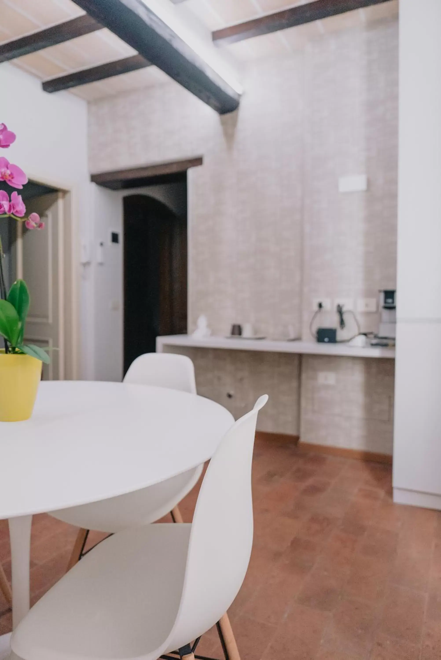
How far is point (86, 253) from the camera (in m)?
4.516
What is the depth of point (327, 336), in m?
3.279
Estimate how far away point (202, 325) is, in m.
3.861
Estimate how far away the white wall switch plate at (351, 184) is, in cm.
328.1
